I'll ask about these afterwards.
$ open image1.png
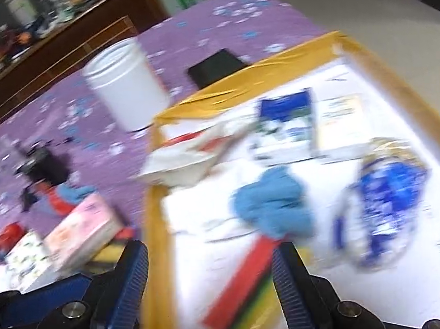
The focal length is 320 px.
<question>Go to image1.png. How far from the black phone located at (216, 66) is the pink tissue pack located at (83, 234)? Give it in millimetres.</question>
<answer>About 308 mm, straight-line.</answer>
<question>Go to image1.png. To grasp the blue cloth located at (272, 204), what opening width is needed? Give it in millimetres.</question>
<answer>About 42 mm.</answer>
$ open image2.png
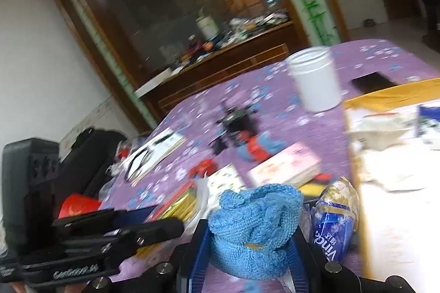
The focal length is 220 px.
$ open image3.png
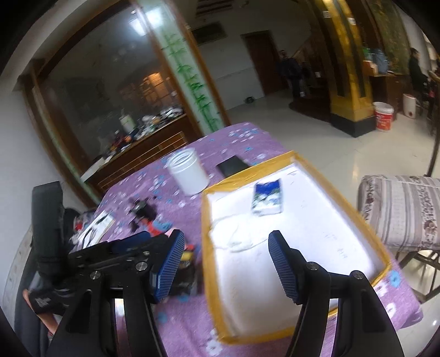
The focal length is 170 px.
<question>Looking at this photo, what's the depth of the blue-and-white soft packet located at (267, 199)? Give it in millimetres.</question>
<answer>307 mm.</answer>
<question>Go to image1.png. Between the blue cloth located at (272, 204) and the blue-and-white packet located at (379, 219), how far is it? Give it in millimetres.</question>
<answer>71 mm</answer>
